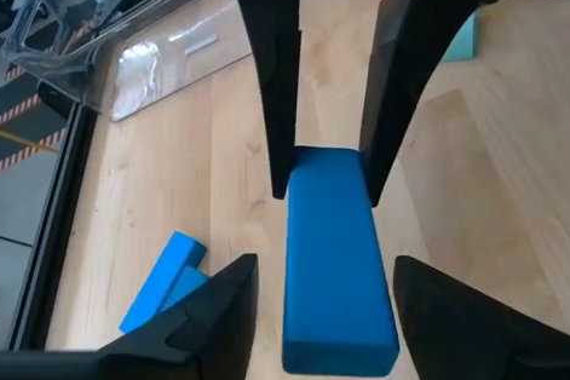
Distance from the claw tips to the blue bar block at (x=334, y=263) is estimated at 1.7 centimetres.
